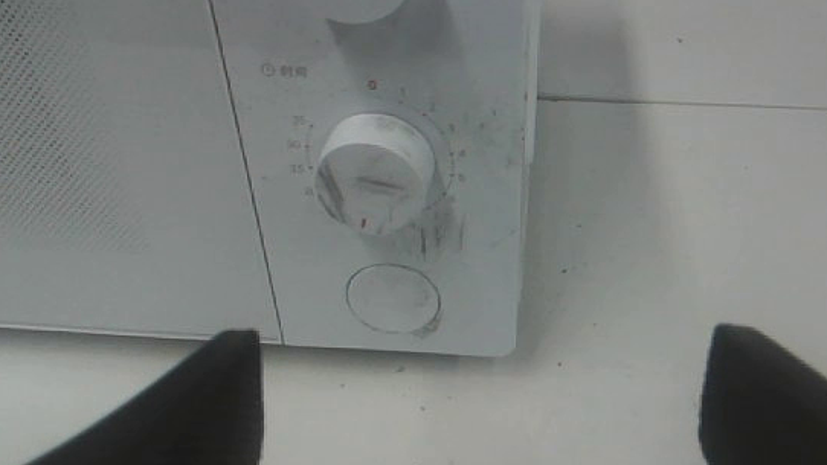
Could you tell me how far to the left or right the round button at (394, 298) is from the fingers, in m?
left 0.031 m

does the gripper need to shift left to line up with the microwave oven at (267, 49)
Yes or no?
yes

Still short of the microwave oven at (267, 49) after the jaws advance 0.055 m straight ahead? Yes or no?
yes

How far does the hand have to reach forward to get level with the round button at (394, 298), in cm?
approximately 15.4 cm

